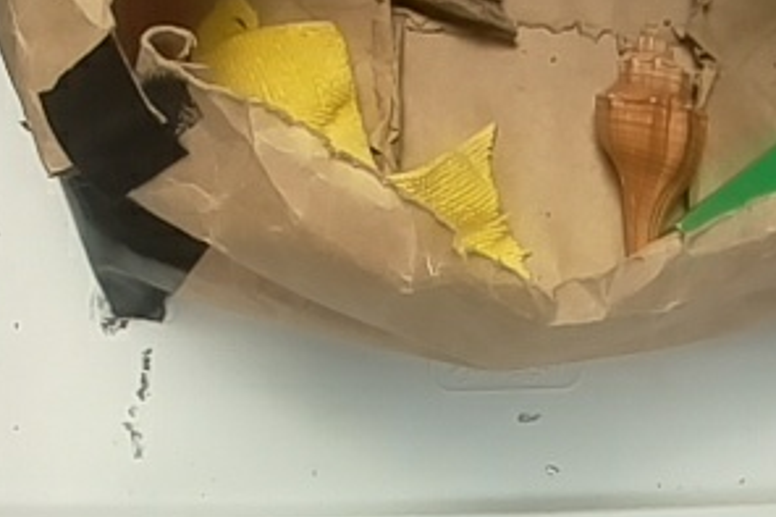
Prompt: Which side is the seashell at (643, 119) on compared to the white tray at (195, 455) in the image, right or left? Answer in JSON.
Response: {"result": "right"}

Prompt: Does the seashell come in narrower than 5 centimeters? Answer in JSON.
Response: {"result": true}

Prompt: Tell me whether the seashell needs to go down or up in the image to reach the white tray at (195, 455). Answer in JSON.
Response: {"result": "down"}

